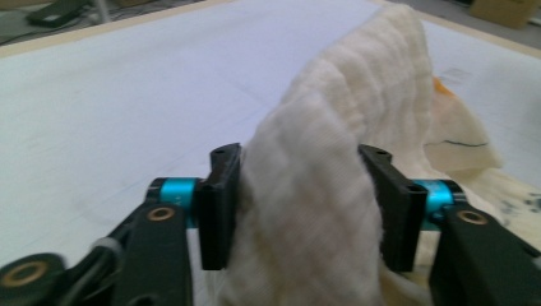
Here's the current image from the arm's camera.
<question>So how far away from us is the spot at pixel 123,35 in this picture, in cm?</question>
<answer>about 29.7 centimetres</answer>
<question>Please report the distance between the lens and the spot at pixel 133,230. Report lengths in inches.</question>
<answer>about 2.5 inches</answer>
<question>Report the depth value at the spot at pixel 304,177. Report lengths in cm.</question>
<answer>about 8.0 centimetres</answer>
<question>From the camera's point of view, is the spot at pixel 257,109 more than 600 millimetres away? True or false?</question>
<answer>false</answer>
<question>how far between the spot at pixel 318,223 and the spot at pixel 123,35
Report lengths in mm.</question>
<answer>about 316 millimetres</answer>
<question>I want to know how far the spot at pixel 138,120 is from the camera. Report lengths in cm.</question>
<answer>about 20.4 centimetres</answer>
